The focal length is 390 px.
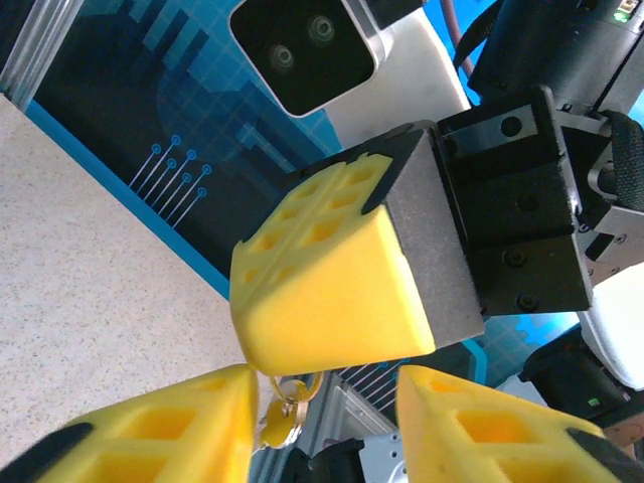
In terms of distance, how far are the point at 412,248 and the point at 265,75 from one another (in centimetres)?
8.9

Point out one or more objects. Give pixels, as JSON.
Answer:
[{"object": "key ring", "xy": [289, 390]}]

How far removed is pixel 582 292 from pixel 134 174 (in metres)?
0.755

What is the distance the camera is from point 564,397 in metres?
0.367

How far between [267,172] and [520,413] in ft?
2.085

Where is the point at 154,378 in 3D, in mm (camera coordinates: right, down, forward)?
(-209, 172, 486)

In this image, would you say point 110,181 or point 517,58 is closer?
point 517,58

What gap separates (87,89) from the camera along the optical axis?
68.7 cm

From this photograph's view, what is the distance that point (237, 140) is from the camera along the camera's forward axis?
0.664 meters

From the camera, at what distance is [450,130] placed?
12.9 cm

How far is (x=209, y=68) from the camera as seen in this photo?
63.6cm

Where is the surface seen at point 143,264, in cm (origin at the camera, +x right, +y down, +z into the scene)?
(-27.8, 3.6, 60.7)

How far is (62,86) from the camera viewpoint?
0.694 meters

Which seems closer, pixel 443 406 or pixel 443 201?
pixel 443 406

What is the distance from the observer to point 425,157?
10.1 centimetres

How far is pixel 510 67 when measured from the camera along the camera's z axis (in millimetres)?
166

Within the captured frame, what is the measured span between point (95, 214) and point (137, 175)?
0.140 m

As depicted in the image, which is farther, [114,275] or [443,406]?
[114,275]
